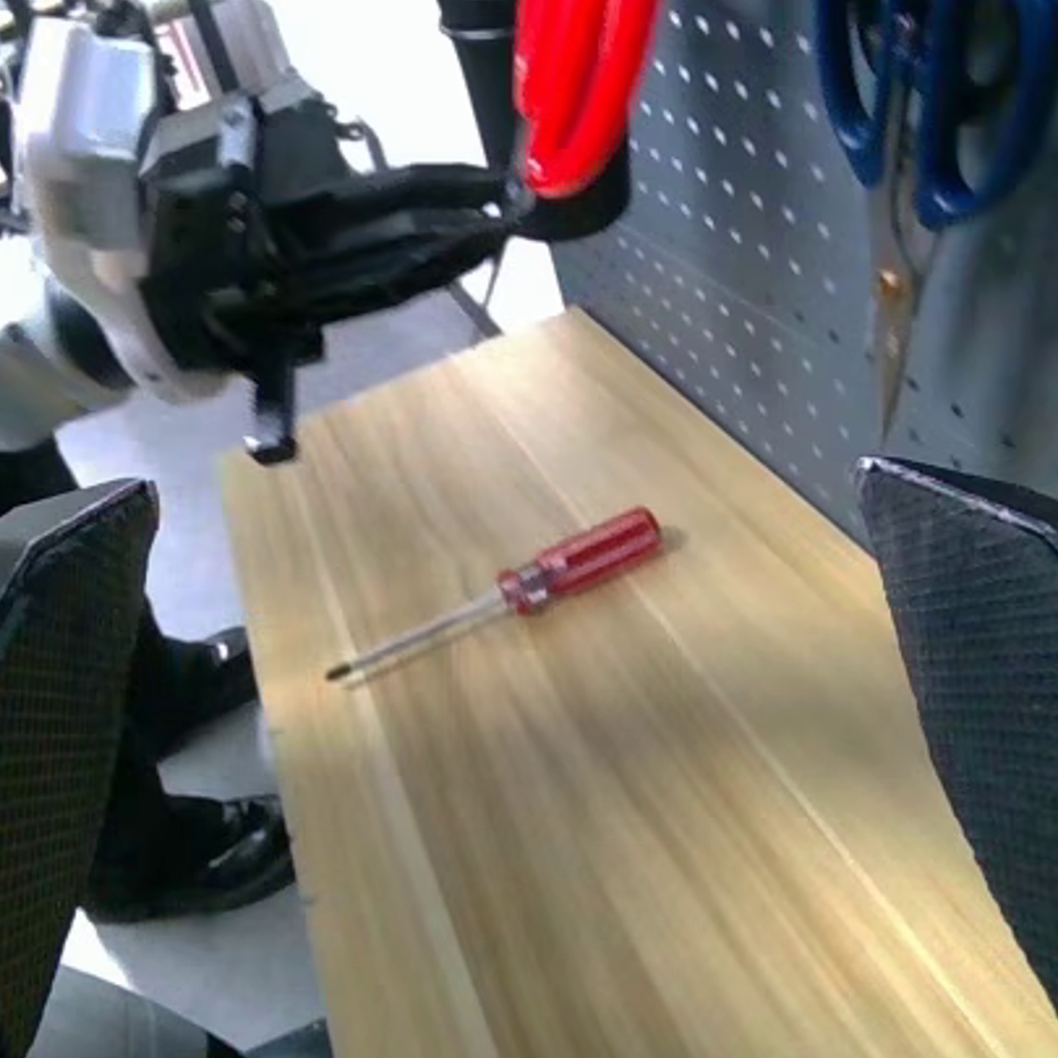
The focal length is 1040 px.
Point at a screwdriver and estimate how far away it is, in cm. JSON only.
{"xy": [602, 552], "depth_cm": 50.7}
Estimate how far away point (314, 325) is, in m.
0.342
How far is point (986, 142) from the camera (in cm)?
27.6
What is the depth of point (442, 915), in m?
0.378
